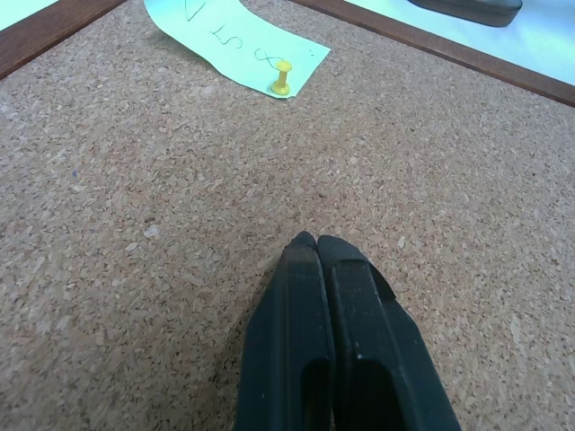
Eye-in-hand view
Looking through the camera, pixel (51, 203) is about 10 cm away.
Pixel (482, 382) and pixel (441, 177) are 7 cm apart.
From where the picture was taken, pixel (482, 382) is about 9 cm away.
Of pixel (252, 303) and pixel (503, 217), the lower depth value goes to pixel (252, 303).
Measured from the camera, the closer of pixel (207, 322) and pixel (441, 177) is pixel (207, 322).
